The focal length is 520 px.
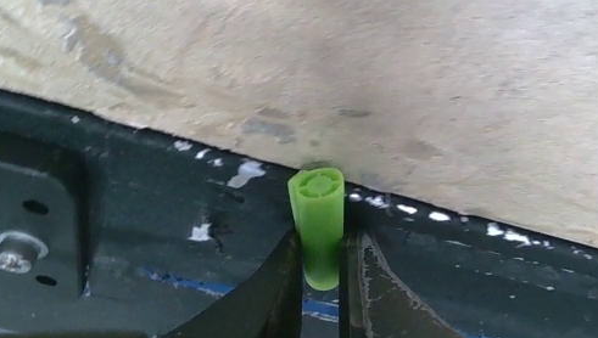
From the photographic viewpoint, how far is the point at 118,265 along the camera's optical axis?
0.568ft

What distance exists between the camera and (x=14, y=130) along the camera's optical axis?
13.4cm

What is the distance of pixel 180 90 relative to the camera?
0.118 meters

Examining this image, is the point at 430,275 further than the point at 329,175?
Yes

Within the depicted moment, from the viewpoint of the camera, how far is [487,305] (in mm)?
172

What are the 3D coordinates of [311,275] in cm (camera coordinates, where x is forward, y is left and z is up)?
(10.4, -0.3, -2.1)

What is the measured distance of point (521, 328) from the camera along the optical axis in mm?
180

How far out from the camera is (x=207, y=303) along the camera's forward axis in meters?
0.184

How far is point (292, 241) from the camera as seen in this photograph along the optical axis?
0.128 metres

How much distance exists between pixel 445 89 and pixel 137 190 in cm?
8.6

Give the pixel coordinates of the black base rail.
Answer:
(566, 266)

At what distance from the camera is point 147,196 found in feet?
0.483

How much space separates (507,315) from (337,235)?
8.1 centimetres

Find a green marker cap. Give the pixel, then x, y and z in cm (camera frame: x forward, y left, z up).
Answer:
(318,218), at (12.9, -0.5, -1.2)

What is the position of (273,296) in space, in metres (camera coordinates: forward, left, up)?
(0.094, 0.004, -0.022)

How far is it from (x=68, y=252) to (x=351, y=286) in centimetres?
9.7

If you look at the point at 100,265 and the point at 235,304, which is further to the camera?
the point at 100,265

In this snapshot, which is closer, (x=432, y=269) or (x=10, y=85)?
(x=10, y=85)
